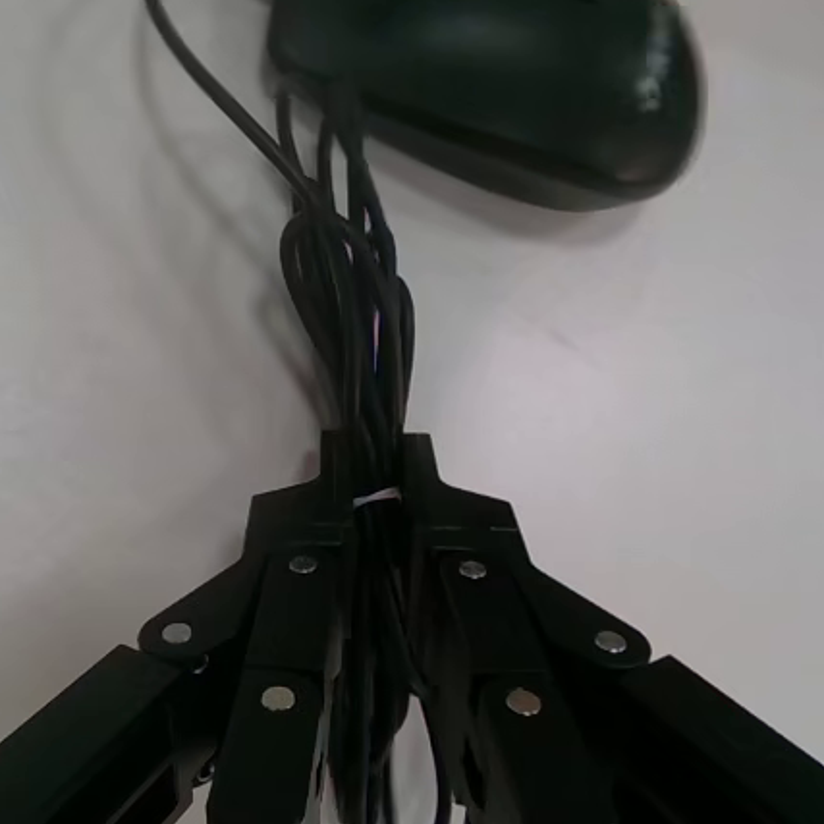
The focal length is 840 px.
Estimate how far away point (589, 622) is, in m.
0.11
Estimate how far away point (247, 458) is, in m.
0.20
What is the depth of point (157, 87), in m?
0.20
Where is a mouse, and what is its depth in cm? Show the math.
Pixel: (523, 76)
Edge pixels: (307, 93), (701, 93)
Apparent size = 701 - 307 = 394 px
True size: about 9.5 cm
Distance = focal length * true size / apparent size = 840 * 9.5 / 394 = 20.3 cm
